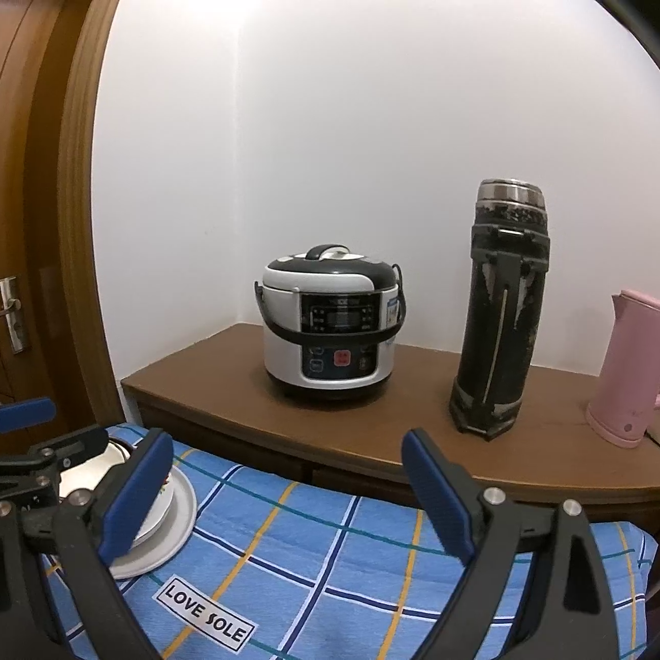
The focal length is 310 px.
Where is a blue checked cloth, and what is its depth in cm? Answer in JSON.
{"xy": [335, 576], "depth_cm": 23.3}
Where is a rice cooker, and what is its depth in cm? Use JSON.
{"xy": [332, 308], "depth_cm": 38.5}
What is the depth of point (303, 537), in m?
0.280
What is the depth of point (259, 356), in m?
0.625
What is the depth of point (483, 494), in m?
0.068
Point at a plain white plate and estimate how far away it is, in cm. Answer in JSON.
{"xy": [166, 541], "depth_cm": 26.8}
